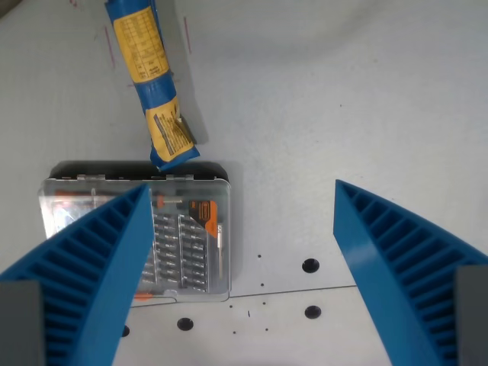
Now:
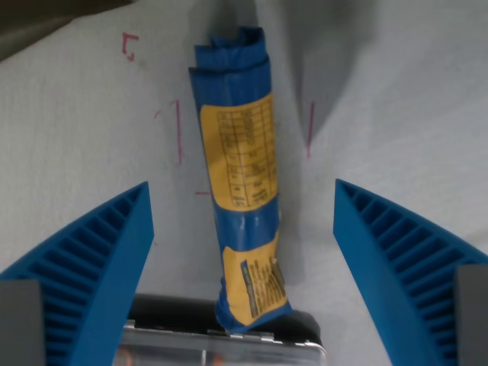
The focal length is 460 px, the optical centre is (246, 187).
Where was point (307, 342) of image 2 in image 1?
[215, 178]
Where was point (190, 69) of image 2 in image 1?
[104, 3]
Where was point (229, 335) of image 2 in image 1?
[165, 179]
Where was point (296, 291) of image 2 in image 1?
[205, 148]
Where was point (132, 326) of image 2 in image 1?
[103, 178]
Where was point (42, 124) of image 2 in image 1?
[31, 53]
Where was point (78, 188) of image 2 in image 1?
[58, 92]
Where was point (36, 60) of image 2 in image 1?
[23, 14]
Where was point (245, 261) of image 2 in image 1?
[155, 114]
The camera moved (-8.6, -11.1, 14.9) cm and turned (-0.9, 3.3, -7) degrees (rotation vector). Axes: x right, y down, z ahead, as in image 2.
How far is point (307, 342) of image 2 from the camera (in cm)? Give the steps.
Same point in image 1: (215, 178)
Lens distortion: small
Without the rotation = (215, 178) rotated by (0.9, -3.3, 7) degrees = (190, 165)
Parallax in y = 165 - 342 = -177 px
Pixels from centre = 165 - 187 = -22 px
Depth = (focal length × move down - pixels from centre × move ahead) / parallax = (460 × (-11.1) - (-22) × 14.9) / (-177) = (-5106 - (-327.8)) / (-177) = -4778.2 / (-177) = 27.0 cm
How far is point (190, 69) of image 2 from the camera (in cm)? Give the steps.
Same point in image 1: (104, 3)
Lens distortion: small
Without the rotation = (104, 3) rotated by (0.9, -3.3, 7) degrees = (98, -27)
Parallax in y = -27 - 69 = -96 px
Pixels from centre = -27 - 187 = -214 px
Depth = (focal length × move down - pixels from centre × move ahead) / parallax = (460 × (-11.1) - (-214) × 14.9) / (-96) = (-5106 - (-3188.6)) / (-96) = -1917.4 / (-96) = 20.0 cm
